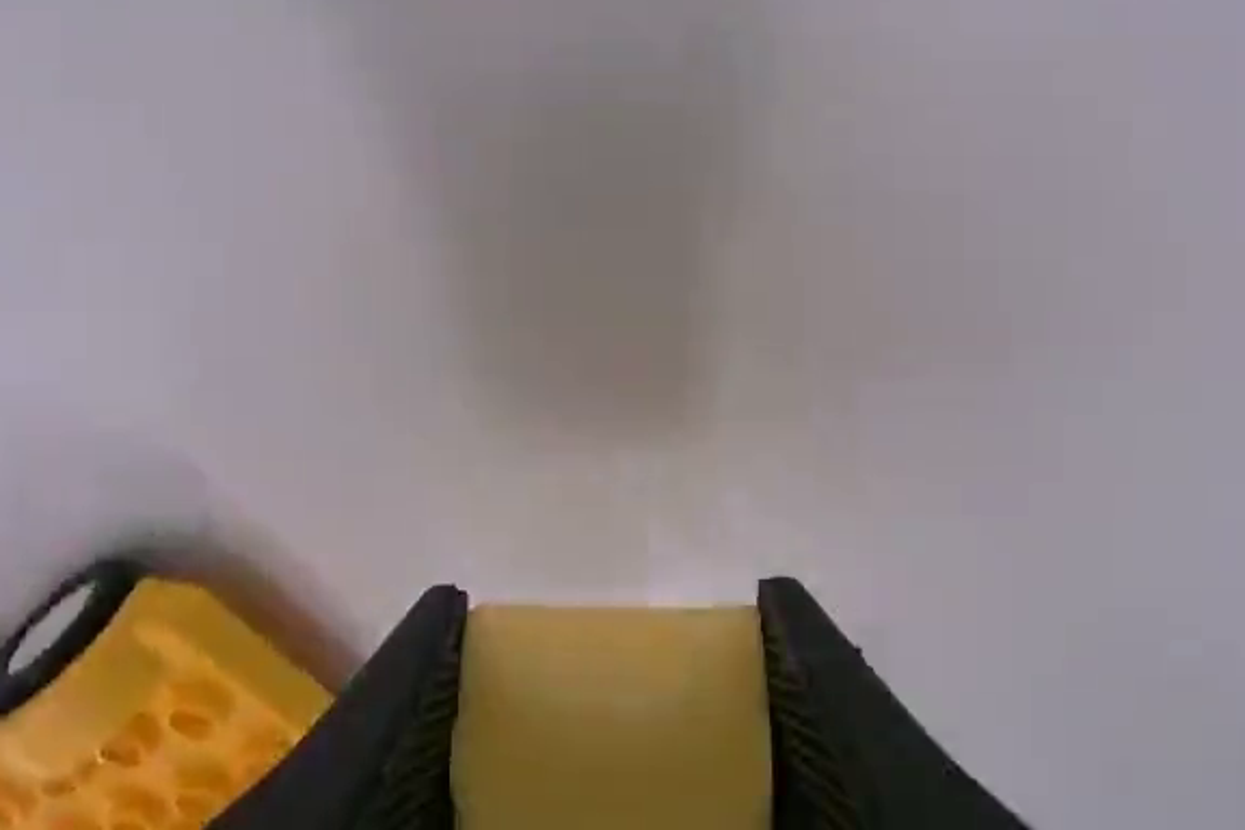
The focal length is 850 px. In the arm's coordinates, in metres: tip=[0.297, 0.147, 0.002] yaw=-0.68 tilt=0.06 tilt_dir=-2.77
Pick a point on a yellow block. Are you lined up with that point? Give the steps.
Yellow block: pixel (614, 725)
Where the gripper would land: (622, 631)
Gap right in the picture ≈ 0.000 m
Gap up in the picture ≈ 0.001 m
Picture right, in the arm's axes = (cos(yaw), sin(yaw)) = (cos(-0.68), sin(-0.68)) = (0.778, -0.629)
Picture up, in the arm's axes = (-sin(yaw), cos(yaw)) = (0.629, 0.778)
Move = gap right × picture right + gap up × picture up = 0.000 × (0.778, -0.629) + 0.001 × (0.629, 0.778) = (0.001, 0.001) m
Goal = tip + move = (0.297, 0.147) + (0.001, 0.001) = (0.298, 0.148) m
Length of the move = √(0.001² + 0.001²) = 0.001 m
Lined up (within 0.02 m)? 0.001 < 0.02, so yes
